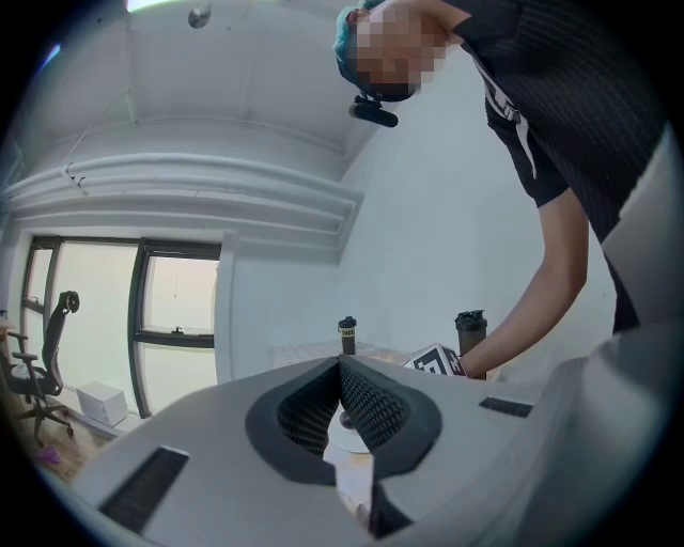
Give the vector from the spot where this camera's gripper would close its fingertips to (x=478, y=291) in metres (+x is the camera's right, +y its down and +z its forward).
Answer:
(0.529, 0.019, 0.412)

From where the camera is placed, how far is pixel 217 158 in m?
0.727

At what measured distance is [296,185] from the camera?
41.22 inches

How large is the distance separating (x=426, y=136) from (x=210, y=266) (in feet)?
6.457

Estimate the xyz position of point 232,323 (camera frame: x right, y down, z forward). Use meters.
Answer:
(-0.834, 0.387, 1.068)

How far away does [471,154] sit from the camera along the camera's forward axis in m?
0.506

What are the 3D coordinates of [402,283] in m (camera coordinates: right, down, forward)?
(0.347, 0.062, 0.886)

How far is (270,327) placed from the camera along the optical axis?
1.203m

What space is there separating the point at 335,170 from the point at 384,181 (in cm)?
98.2

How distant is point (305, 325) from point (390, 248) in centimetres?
94.5

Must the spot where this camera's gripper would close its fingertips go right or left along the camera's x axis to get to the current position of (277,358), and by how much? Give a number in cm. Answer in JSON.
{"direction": "left", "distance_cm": 39.2}

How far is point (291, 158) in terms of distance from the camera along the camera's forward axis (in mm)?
1481

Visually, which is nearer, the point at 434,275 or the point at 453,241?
the point at 453,241

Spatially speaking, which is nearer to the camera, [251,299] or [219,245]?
[251,299]

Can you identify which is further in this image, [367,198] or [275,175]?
[367,198]

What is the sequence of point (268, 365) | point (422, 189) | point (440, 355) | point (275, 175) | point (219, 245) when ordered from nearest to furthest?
point (440, 355) < point (422, 189) < point (275, 175) < point (268, 365) < point (219, 245)

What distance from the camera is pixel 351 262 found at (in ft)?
4.571

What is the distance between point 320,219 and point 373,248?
708mm

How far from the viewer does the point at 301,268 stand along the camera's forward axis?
143.7 centimetres

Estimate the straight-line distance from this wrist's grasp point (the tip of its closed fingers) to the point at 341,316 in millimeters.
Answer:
1414

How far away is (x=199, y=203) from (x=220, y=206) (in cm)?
19.7

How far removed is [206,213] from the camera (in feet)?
3.581

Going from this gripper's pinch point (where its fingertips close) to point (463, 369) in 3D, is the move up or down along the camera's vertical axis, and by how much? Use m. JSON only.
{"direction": "down", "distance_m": 0.118}

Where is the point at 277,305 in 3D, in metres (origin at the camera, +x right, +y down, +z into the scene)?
(-0.531, 0.268, 1.267)

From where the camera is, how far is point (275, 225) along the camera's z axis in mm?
1382

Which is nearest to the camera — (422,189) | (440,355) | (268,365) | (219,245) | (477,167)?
(440,355)

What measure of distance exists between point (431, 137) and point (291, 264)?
1378mm
